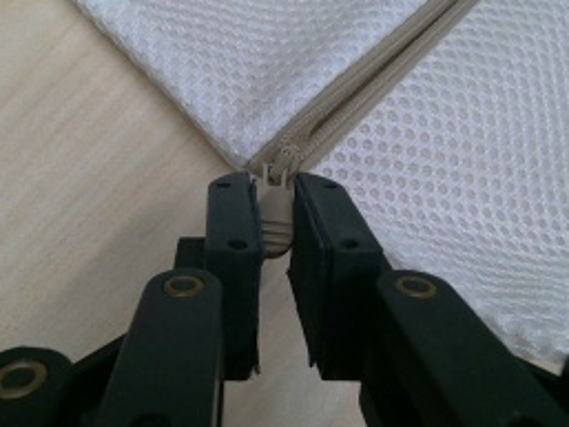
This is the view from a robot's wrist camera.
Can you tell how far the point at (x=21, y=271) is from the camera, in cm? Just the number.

11.5

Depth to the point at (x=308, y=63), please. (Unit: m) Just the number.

0.139

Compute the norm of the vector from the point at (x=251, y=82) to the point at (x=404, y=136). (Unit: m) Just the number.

0.045

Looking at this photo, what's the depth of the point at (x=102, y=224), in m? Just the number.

0.121

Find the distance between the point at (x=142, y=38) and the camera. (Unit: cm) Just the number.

13.3

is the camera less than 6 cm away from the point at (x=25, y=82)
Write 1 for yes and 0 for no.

0

